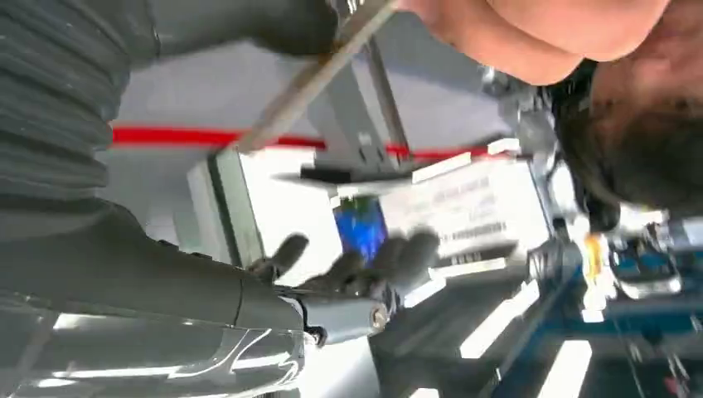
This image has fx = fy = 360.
Taking 3.8 feet as the threshold, is the spot at pixel <545, 136> beyond it from the camera?
Yes.
the depth at the spot at pixel <593, 208>? Round it. Write numbers in words.
Six feet.
